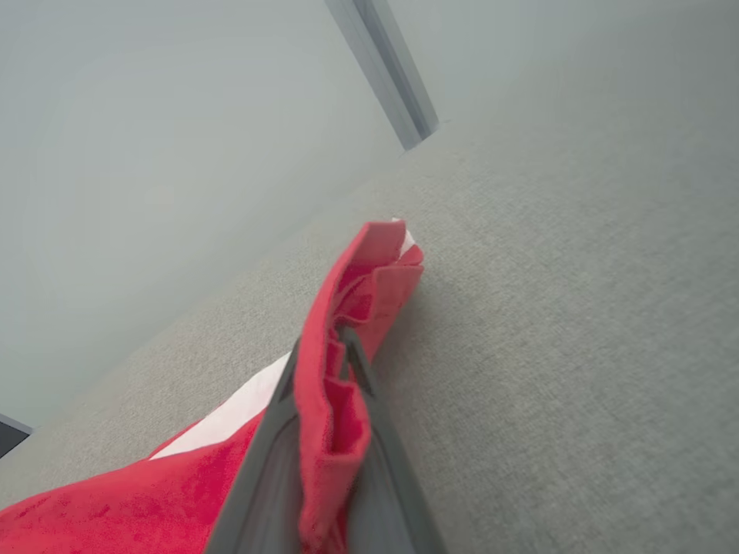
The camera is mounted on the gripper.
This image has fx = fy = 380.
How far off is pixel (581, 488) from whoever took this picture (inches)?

Approx. 4.2 inches.

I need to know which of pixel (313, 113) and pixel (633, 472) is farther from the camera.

Pixel (313, 113).

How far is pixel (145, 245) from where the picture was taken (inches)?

Approx. 23.1 inches.

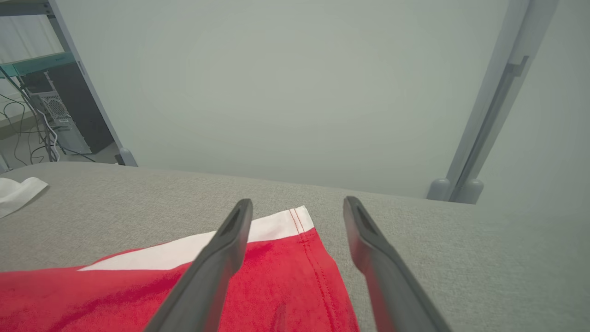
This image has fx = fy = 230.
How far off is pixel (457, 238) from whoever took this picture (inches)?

Approx. 8.2 inches.

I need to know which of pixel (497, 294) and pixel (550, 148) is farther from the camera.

Pixel (550, 148).

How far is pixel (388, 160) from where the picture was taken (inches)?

Approx. 17.0 inches.

